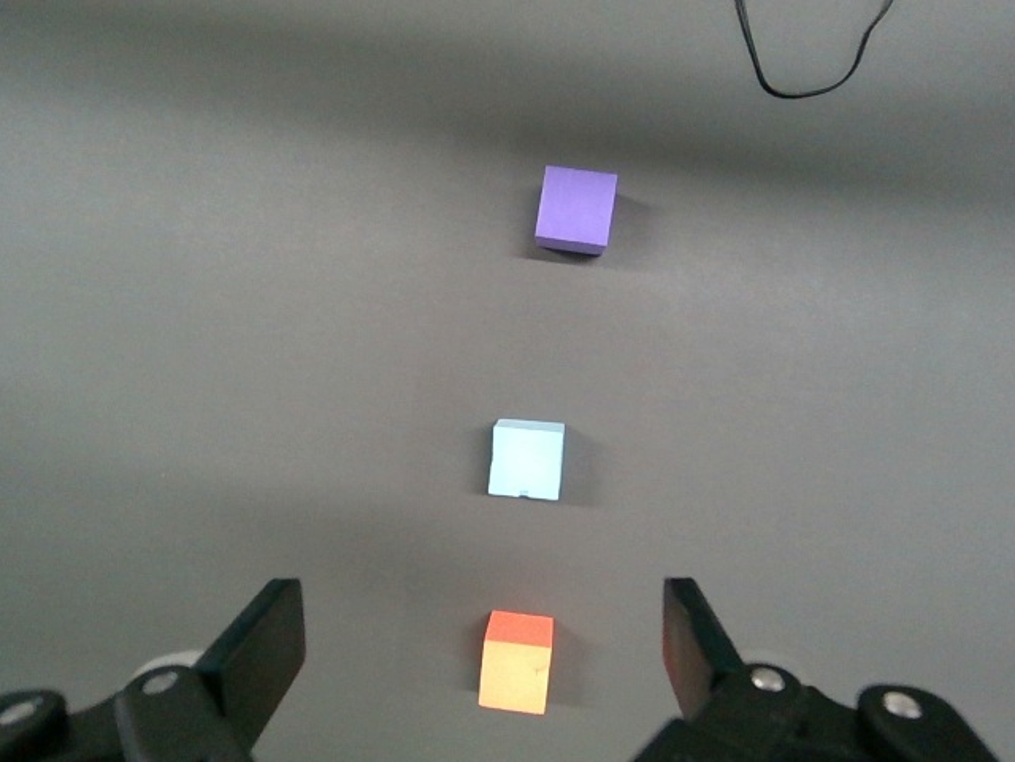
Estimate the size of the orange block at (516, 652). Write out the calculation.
Real size ≈ 8.4 cm
Edges: (511, 709), (521, 613)
Size in pixels = sqrt((521 - 511)^2 + (709 - 613)^2) = 97 px
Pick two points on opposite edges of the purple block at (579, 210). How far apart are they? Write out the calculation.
Real size ≈ 6.2 cm
Edges: (539, 204), (611, 216)
Size in pixels = sqrt((611 - 539)^2 + (216 - 204)^2) = 73 px
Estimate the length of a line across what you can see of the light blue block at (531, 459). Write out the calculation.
Real size ≈ 5.9 cm
Edges: (492, 456), (562, 462)
Size in pixels = sqrt((562 - 492)^2 + (462 - 456)^2) = 70 px
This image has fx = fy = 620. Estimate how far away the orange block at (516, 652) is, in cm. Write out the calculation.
Distance from the camera = focal length * real size / size in pixels = 620 * 8.4 / 97 = 53.7 cm
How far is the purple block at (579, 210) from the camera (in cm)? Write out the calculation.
Distance from the camera = focal length * real size / size in pixels = 620 * 6.2 / 73 = 52.7 cm
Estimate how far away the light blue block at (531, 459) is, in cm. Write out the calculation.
Distance from the camera = focal length * real size / size in pixels = 620 * 5.9 / 70 = 52.3 cm
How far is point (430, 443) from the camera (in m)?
0.600
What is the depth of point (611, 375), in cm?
58.2
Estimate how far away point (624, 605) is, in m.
0.594
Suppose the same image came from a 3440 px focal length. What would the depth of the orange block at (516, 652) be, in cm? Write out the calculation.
Distance from the camera = focal length * real size / size in pixels = 3440 * 8.4 / 97 = 297.9 cm
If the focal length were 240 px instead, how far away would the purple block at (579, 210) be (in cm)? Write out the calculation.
Distance from the camera = focal length * real size / size in pixels = 240 * 6.2 / 73 = 20.4 cm
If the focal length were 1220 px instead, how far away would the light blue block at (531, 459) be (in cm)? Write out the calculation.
Distance from the camera = focal length * real size / size in pixels = 1220 * 5.9 / 70 = 102.8 cm
